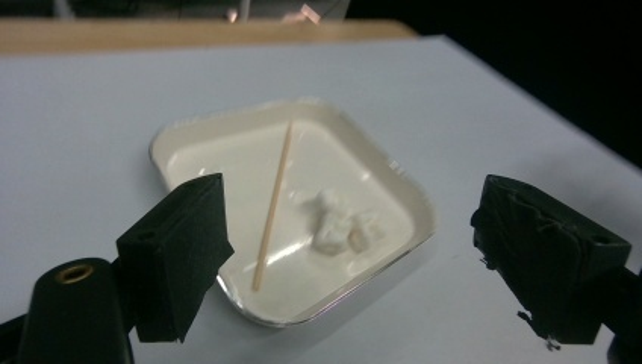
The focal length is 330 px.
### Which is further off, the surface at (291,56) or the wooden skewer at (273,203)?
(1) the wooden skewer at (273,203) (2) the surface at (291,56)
(2)

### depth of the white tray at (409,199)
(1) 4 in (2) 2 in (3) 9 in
(3)

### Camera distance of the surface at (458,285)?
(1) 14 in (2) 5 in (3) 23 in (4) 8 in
(4)

